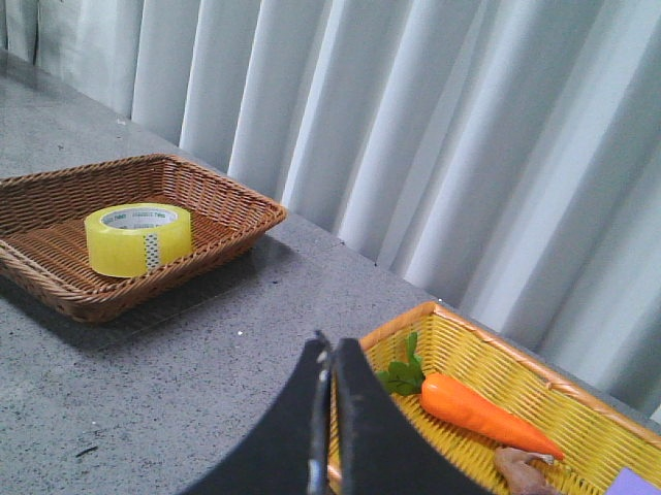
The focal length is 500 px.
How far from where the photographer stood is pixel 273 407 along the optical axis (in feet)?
0.27

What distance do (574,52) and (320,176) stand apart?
41.3 cm

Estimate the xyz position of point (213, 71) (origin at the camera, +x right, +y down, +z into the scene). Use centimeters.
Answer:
(-22.3, -30.4, 93.3)

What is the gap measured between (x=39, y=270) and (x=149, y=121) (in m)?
0.66

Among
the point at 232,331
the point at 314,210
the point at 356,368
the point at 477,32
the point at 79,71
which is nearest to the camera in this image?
the point at 356,368

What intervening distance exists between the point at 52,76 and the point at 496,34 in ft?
3.41

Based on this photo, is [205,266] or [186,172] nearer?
[205,266]

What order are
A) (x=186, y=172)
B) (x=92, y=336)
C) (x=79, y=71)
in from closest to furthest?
(x=92, y=336), (x=186, y=172), (x=79, y=71)

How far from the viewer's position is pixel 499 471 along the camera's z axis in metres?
0.46

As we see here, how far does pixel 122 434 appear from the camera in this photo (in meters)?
0.41

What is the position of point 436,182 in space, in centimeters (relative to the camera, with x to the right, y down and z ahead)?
(15.0, -8.1, 74.7)

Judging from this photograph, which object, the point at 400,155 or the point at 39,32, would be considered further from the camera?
the point at 39,32

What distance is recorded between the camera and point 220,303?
59.0cm

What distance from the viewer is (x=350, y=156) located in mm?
838

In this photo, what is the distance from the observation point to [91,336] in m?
0.49

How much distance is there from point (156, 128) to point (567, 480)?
93.8 centimetres

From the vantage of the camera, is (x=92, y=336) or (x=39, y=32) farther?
(x=39, y=32)

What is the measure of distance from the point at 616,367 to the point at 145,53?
0.95 metres

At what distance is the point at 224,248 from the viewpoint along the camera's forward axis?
23.93 inches

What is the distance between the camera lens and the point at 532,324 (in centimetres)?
71.7

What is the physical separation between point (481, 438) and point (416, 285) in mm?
307

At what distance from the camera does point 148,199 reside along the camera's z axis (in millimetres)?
752

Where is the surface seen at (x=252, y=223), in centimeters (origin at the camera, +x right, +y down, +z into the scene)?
(-11.7, -1.9, 71.8)
